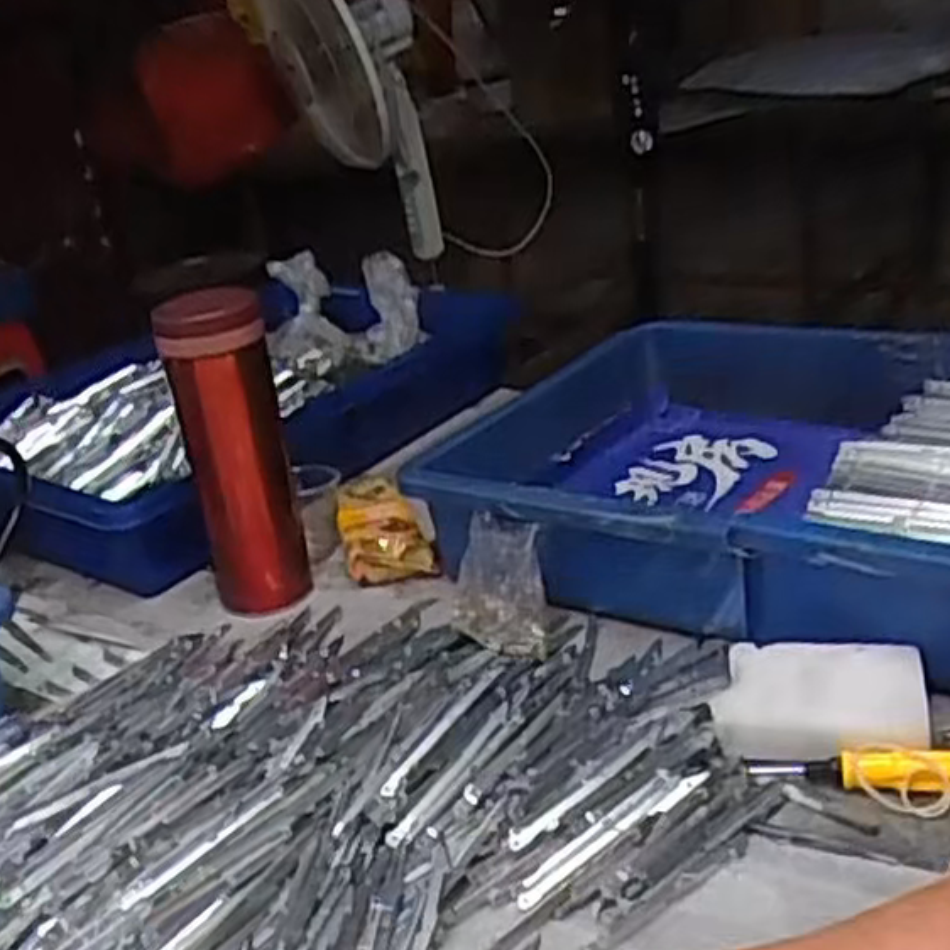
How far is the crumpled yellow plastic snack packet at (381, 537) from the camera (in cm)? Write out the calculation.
Edge pixels: (371, 475), (394, 583)
Physical size ≈ 7.2 cm
Size in the image = √((394 − 371)² + (583 − 475)²) = 110 px
Focal length ≈ 1180 px
Distance = focal length × physical size / size in the image = 1180 × 7.2 / 110 = 77.2 cm
